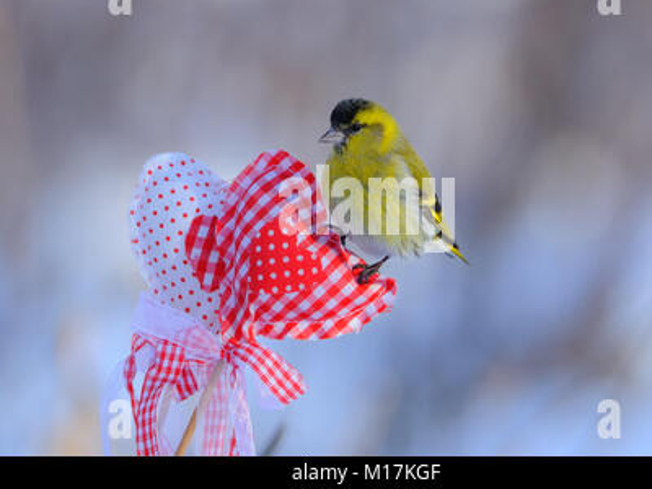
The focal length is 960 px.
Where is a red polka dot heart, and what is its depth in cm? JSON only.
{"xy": [170, 227], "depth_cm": 49.5}
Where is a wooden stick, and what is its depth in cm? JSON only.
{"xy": [199, 408], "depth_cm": 49.2}
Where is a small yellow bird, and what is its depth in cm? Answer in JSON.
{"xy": [383, 163], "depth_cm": 58.0}
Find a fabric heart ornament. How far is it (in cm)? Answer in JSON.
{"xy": [230, 292], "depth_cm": 49.3}
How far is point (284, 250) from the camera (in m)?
0.472
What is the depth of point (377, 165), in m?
0.575
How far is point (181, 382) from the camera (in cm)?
50.2
